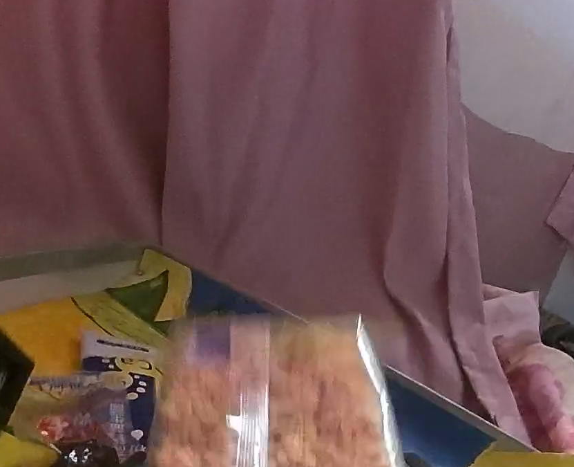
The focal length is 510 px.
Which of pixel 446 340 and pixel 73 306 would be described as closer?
pixel 73 306

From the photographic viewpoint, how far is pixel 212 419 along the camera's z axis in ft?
0.401

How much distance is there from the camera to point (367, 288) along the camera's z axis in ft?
1.518

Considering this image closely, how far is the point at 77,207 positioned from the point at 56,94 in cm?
10.7

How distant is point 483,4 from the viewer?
563 mm

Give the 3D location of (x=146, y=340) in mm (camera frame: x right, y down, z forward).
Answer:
(-84, 62, 296)

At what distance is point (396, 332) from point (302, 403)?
31.9 centimetres

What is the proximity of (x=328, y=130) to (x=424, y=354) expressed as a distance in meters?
0.222

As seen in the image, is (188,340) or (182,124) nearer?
(188,340)

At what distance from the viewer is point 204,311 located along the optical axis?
0.340 metres

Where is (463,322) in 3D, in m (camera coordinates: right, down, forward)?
(0.157, 0.075, 0.436)

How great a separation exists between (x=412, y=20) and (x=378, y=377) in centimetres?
37.9

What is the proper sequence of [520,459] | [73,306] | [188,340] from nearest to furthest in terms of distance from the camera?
[188,340]
[520,459]
[73,306]

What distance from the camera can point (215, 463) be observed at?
0.366 feet

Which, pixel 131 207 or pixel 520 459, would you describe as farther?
pixel 131 207

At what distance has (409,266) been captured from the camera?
1.492ft

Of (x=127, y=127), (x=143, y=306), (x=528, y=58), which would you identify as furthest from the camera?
(x=528, y=58)

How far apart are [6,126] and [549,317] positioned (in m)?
0.645

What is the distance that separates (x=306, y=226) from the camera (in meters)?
0.482

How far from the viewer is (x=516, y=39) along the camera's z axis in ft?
1.905

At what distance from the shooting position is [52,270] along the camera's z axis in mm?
293

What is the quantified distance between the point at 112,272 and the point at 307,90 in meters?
0.257

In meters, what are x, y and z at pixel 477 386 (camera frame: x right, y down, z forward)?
(0.154, 0.117, 0.380)
